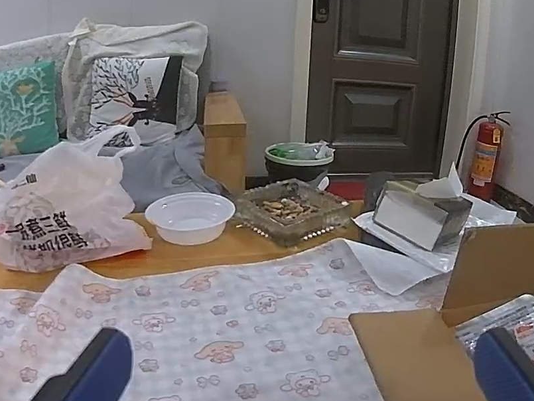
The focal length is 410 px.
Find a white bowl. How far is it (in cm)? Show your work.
Pixel: (188, 218)
Edge pixels: (151, 223), (233, 215)
Apparent span = sqrt((233 - 151)**2 + (223 - 215)**2) = 82 px
Actual span ~ 13.0 cm
Distance = focal length * actual span / apparent span = 410 * 13.0 / 82 = 65.0 cm
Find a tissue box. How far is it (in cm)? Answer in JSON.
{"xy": [421, 214], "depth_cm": 53.6}
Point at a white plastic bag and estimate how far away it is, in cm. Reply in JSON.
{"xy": [66, 221], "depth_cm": 44.7}
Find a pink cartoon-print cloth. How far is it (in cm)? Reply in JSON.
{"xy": [185, 361], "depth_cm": 38.3}
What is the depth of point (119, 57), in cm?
145.5
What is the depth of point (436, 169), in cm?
249.6
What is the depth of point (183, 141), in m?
1.439
